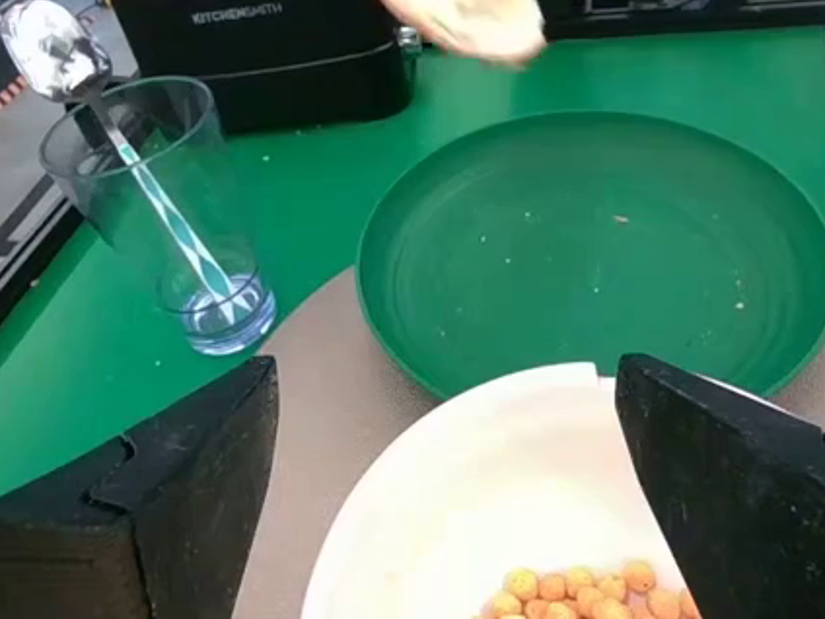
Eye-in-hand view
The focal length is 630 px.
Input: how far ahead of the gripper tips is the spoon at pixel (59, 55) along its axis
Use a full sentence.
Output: Along the tool axis, the spoon at pixel (59, 55) sits beyond the tool tip by 248 mm.
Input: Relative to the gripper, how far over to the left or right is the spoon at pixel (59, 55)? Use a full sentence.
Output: The arm's lateral step to align the jaws with the spoon at pixel (59, 55) is 184 mm left.
